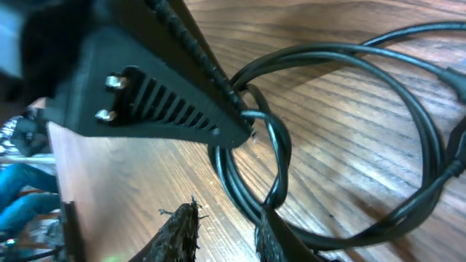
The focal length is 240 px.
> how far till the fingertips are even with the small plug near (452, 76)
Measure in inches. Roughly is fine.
2 in
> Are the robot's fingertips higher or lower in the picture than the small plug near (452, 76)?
lower
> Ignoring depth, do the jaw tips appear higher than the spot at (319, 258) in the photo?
yes
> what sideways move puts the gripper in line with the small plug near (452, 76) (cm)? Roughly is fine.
right by 11 cm
